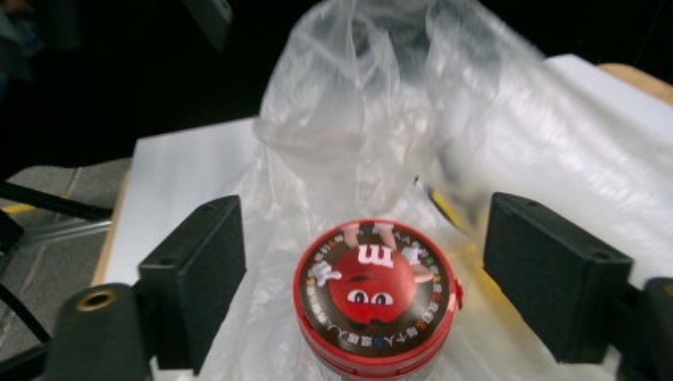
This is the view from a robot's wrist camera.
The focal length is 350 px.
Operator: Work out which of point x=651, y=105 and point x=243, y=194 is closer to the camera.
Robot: point x=243, y=194
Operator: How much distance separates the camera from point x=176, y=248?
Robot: roughly 2.7 inches
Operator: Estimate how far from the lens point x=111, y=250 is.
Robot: roughly 9.9 inches
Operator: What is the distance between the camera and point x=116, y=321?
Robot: roughly 2.1 inches
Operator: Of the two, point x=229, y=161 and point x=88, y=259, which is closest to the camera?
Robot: point x=229, y=161
